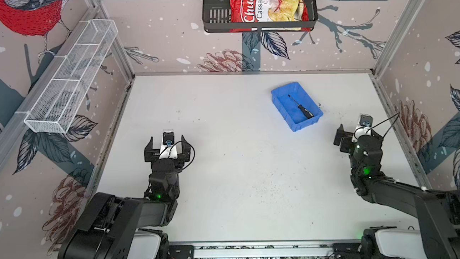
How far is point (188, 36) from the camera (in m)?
1.131
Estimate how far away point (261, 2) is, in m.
0.893
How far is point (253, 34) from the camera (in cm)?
113.3
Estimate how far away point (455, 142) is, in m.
0.822
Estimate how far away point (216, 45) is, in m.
1.167
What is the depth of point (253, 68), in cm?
126.2
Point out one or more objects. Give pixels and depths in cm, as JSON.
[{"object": "black yellow handled screwdriver", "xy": [308, 114], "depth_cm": 105.3}, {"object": "red cassava chips bag", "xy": [251, 0], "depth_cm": 89.1}, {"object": "blue plastic bin", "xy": [287, 98], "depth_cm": 112.6}, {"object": "white wire mesh basket", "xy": [54, 111], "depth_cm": 70.8}]
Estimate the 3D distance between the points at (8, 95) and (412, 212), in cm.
97.0
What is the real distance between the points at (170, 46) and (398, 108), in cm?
103.3
